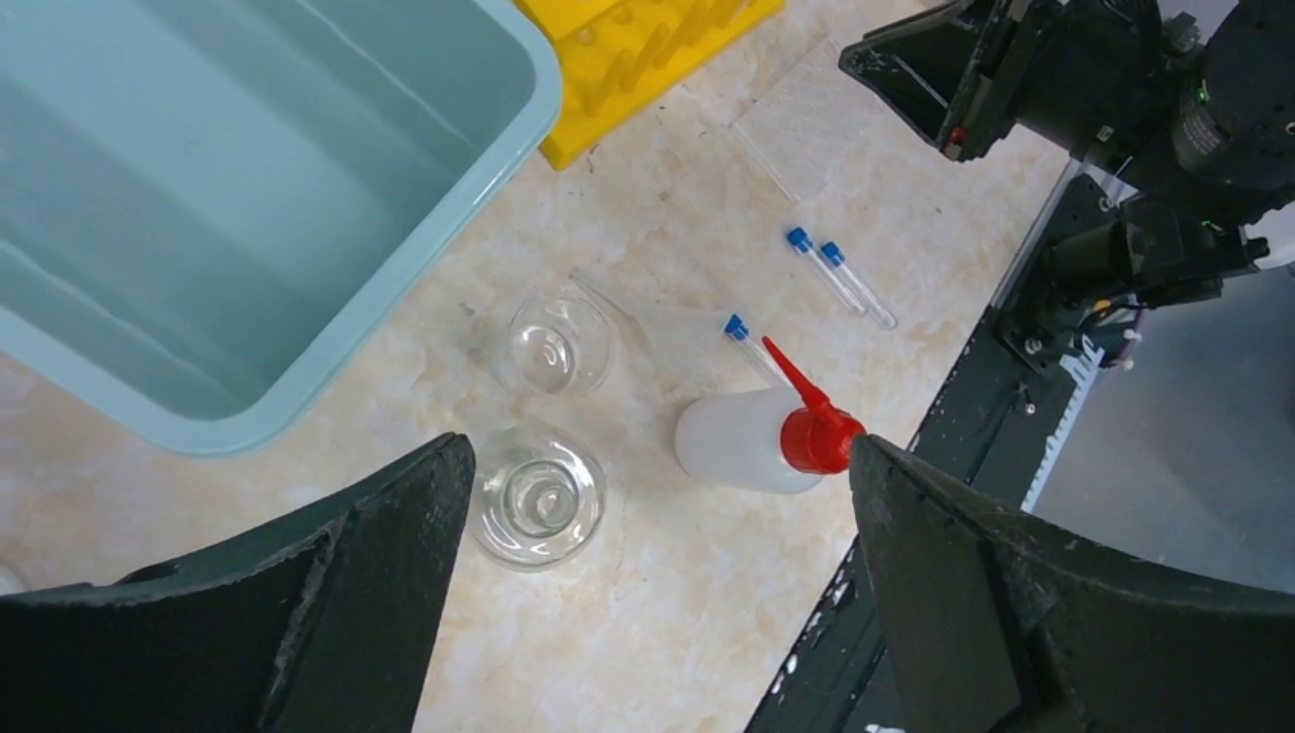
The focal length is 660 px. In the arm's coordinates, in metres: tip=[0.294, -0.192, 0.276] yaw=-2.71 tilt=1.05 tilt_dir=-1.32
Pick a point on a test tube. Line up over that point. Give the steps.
Test tube: pixel (829, 252)
Spot straight below the gripper: (537, 460)
Error right in the image ≈ 0.218 m
Error up in the image ≈ 0.155 m
Image right, in the arm's axes = (cos(yaw), sin(yaw)) = (cos(-2.71), sin(-2.71)) = (-0.908, -0.418)
Image up, in the arm's axes = (-sin(yaw), cos(yaw)) = (0.418, -0.908)
Move = error right * image right + error up * image up = 0.218 * (-0.908, -0.418) + 0.155 * (0.418, -0.908) = (-0.133, -0.232) m
Goal = tip + move = (0.294, -0.192) + (-0.133, -0.232) = (0.161, -0.424) m
Distance to move = sqrt((-0.133)^2 + (-0.232)^2) = 0.267 m
Lined up already (within 0.02 m)? 0.267 >= 0.02, so no
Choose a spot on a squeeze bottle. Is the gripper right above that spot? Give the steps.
Squeeze bottle: pixel (762, 442)
Spot straight below the gripper: (537, 460)
Error right in the image ≈ 0.112 m
Error up in the image ≈ 0.010 m
Image right, in the arm's axes = (cos(yaw), sin(yaw)) = (cos(-2.71), sin(-2.71)) = (-0.908, -0.418)
Image up, in the arm's axes = (-sin(yaw), cos(yaw)) = (0.418, -0.908)
Move = error right * image right + error up * image up = 0.112 * (-0.908, -0.418) + 0.010 * (0.418, -0.908) = (-0.098, -0.056) m
Goal = tip + move = (0.294, -0.192) + (-0.098, -0.056) = (0.196, -0.248) m
Distance to move = sqrt((-0.098)^2 + (-0.056)^2) = 0.113 m
Lined up (within 0.02 m)? 0.113 >= 0.02, so no
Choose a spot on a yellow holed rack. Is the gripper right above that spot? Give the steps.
Yellow holed rack: pixel (605, 29)
Spot straight below the gripper: (537, 460)
Error right in the image ≈ 0.034 m
Error up in the image ≈ 0.266 m
Image right, in the arm's axes = (cos(yaw), sin(yaw)) = (cos(-2.71), sin(-2.71)) = (-0.908, -0.418)
Image up, in the arm's axes = (-sin(yaw), cos(yaw)) = (0.418, -0.908)
Move = error right * image right + error up * image up = 0.034 * (-0.908, -0.418) + 0.266 * (0.418, -0.908) = (0.080, -0.256) m
Goal = tip + move = (0.294, -0.192) + (0.080, -0.256) = (0.374, -0.448) m
Distance to move = sqrt(0.080^2 + (-0.256)^2) = 0.268 m
Lined up (within 0.02 m)? 0.268 >= 0.02, so no
